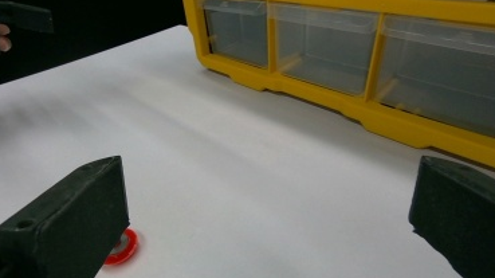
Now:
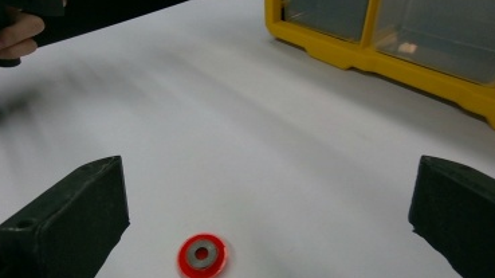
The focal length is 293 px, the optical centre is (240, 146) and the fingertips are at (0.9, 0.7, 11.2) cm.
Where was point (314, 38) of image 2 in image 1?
[236, 66]
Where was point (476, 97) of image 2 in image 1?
[351, 106]
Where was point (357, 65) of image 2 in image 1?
[268, 86]
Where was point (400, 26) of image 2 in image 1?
[303, 53]
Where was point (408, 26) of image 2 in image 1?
[310, 53]
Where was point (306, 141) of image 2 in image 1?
[219, 151]
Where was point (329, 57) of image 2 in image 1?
[247, 81]
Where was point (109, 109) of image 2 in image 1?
[53, 137]
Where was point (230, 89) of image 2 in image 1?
[162, 113]
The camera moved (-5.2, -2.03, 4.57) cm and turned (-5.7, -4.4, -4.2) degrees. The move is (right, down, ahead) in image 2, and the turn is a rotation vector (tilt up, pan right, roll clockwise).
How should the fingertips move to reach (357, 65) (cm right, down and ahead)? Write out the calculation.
Match in image 1: (268, 86)
Lens distortion: small
With the camera's turn undone = (268, 86) rotated by (5.7, 4.4, 4.2) degrees = (298, 57)
Shift in x = 298 − 357 = -59 px
Pixels from centre = 298 − 240 = 58 px
Depth = (focal length × move right − pixels from centre × move ahead) / shift = (293 × (-5.2) − 58 × 4.57) / (-59) = (-1523.6 − 265.06) / (-59) = -1788.66 / (-59) = 30.3 cm
Right of the camera = (x − centre x) × depth / focal length = (357 − 240) × 30.3 / 293 = 12.1 cm
Down from the camera = (y − centre y) × depth / focal length = (65 − 146) × 30.3 / 293 = -8.4 cm
Offset = (right, down, depth) − fingertips = (12.1, -8.4, 30.3) − (0.9, 0.7, 11.2) = (11.2, -9.1, 19.1) cm
Between the fingers? no
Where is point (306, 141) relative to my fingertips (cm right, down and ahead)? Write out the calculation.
Match in image 1: (219, 151)
Lens distortion: small
With the camera's turn undone = (219, 151) rotated by (5.7, 4.4, 4.2) degrees = (242, 121)
Shift in x = 242 − 306 = -64 px
Pixels from centre = 242 − 240 = 2 px
Depth = (focal length × move right − pixels from centre × move ahead) / shift = (293 × (-5.2) − 2 × 4.57) / (-64) = (-1523.6 − 9.14) / (-64) = -1532.74 / (-64) = 23.9 cm
Right of the camera = (x − centre x) × depth / focal length = (306 − 240) × 23.9 / 293 = 5.4 cm
Down from the camera = (y − centre y) × depth / focal length = (141 − 146) × 23.9 / 293 = -0.4 cm
Offset = (right, down, depth) − fingertips = (5.4, -0.4, 23.9) − (0.9, 0.7, 11.2) = (4.5, -1.1, 12.7) cm
Between the fingers? no
